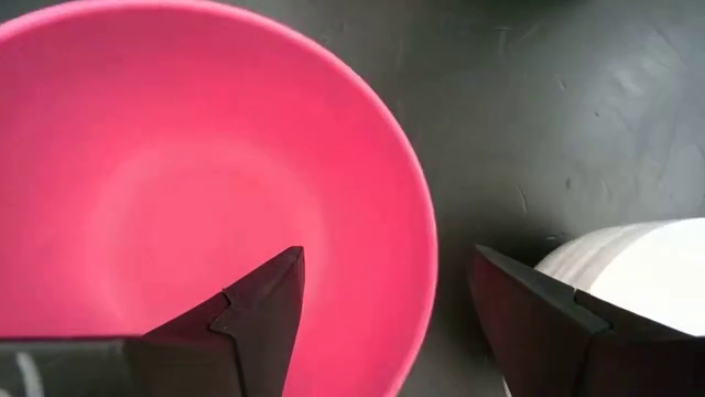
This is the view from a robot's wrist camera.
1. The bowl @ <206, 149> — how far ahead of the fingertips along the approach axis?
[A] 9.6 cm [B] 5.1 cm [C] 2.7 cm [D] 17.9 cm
[B] 5.1 cm
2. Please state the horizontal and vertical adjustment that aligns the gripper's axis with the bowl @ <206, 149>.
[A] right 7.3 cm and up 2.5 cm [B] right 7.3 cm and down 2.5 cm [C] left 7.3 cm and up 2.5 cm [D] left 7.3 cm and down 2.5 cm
[C] left 7.3 cm and up 2.5 cm
